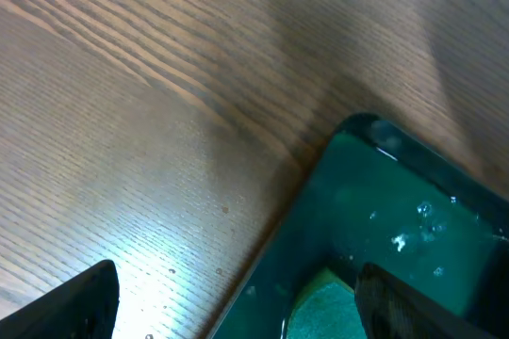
In the photo, the green tray @ <405, 217> is found to the right of the gripper.
The forward offset of the green tray @ <405, 217> from the gripper's fingertips along the tool axis is 139 mm.
